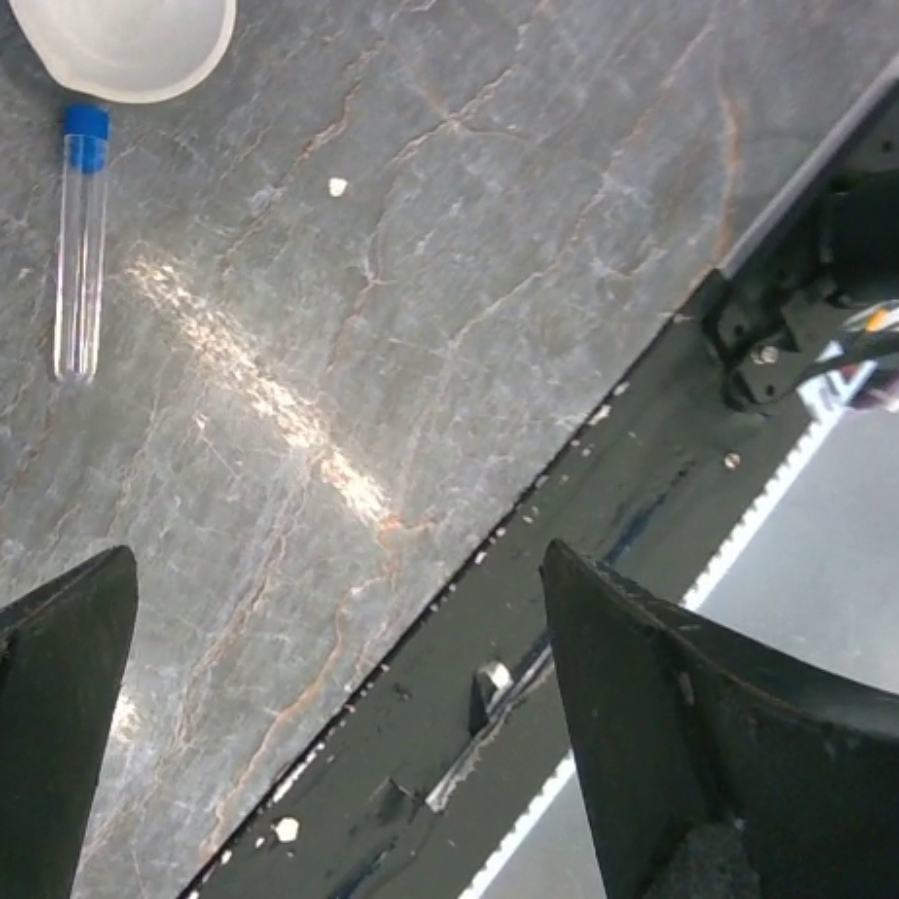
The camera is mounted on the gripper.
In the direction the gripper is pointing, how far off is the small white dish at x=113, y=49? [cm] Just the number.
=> 15.7
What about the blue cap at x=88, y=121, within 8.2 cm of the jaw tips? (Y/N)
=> N
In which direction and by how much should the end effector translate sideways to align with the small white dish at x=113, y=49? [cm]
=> 6.7 left
